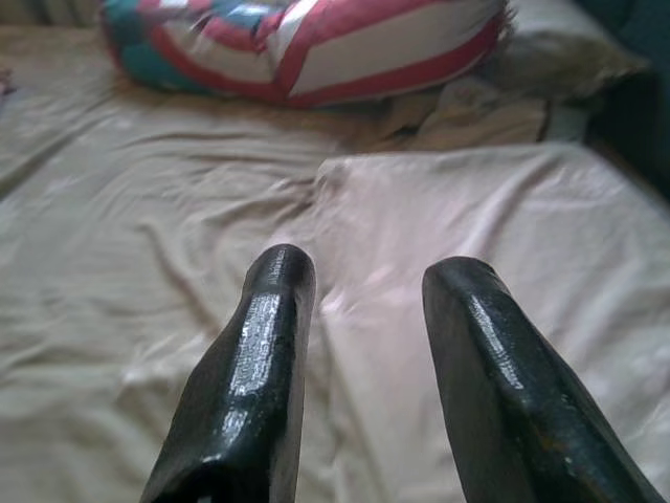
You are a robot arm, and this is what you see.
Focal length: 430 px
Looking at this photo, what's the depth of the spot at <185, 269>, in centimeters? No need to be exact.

55 centimeters

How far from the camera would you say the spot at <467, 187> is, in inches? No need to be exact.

21 inches

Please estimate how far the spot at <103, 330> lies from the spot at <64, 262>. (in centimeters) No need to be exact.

15 centimeters

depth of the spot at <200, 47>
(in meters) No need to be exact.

0.86 meters

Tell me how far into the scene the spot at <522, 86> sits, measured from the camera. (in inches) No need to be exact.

30 inches

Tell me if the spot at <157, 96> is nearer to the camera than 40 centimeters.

No

